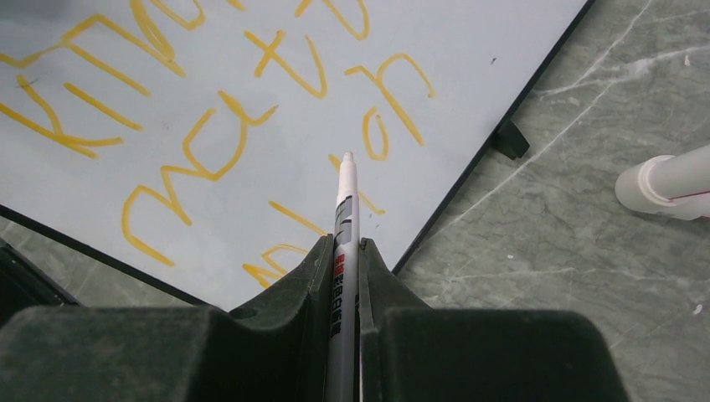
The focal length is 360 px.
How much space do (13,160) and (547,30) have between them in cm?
36.8

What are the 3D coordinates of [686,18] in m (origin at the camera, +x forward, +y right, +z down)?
(0.282, 0.255, -0.141)

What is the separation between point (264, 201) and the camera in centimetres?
24.2

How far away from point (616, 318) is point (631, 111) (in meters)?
0.16

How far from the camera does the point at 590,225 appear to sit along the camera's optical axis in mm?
279

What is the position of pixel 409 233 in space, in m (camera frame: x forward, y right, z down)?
(0.272, 0.036, 0.025)

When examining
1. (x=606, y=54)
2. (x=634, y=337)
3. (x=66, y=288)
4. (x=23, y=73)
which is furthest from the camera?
(x=66, y=288)

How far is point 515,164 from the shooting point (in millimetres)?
297

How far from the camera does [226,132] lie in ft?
0.77

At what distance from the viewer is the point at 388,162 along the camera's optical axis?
26.3cm

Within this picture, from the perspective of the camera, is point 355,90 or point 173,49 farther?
point 355,90

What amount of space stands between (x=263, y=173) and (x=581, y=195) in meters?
0.24

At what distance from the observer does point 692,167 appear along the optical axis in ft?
0.63

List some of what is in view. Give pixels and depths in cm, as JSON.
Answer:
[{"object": "marker", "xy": [345, 201], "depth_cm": 15.3}]

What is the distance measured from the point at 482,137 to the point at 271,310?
245 millimetres

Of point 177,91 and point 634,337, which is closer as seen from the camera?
point 177,91

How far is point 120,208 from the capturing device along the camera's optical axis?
22.0cm

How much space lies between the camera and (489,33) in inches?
10.48
